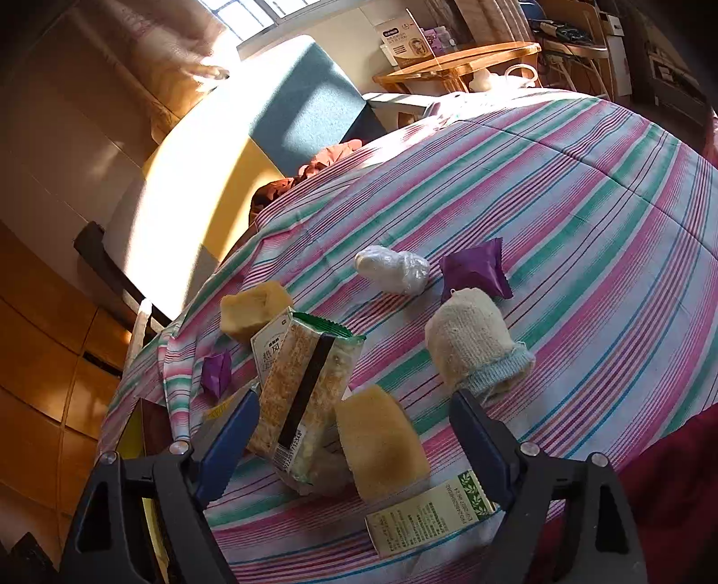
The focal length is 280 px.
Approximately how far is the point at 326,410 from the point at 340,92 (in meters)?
0.931

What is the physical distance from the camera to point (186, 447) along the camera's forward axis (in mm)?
68

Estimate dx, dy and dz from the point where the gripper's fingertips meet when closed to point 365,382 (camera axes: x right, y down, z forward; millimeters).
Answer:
(9, 20, 94)

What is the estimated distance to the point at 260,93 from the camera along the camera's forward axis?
629mm

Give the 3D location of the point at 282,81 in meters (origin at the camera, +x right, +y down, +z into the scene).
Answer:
(-0.224, -0.732, 0.620)

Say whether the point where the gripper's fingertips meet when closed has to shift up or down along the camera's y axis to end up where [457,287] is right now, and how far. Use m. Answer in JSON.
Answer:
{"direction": "up", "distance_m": 0.057}

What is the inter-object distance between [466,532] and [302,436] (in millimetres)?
123

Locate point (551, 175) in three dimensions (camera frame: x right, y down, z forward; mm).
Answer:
(224, -156, 222)

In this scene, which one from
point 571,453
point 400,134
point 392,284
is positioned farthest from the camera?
point 400,134

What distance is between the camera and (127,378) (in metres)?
0.519

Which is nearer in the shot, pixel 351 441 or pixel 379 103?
pixel 351 441

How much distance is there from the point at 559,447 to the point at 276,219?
42.9 centimetres

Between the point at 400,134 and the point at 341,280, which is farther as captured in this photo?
the point at 400,134

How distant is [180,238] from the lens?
0.841 m

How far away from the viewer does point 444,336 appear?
164 mm

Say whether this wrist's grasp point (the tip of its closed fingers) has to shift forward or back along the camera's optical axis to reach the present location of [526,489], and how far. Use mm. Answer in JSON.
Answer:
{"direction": "back", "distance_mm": 79}

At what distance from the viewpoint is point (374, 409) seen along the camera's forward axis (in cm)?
14.8

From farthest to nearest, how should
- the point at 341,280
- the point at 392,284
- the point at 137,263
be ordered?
the point at 137,263
the point at 341,280
the point at 392,284

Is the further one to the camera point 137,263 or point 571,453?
point 137,263

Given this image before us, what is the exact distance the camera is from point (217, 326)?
1.283 ft

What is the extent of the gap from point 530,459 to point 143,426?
430 mm

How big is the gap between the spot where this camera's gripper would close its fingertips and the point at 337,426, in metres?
0.049

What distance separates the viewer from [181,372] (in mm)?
379

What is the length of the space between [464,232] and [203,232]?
0.903m

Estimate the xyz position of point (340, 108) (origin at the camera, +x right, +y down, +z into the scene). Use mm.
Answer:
(-39, -663, 714)

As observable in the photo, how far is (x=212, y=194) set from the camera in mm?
782

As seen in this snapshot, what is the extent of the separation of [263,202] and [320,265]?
0.385 meters
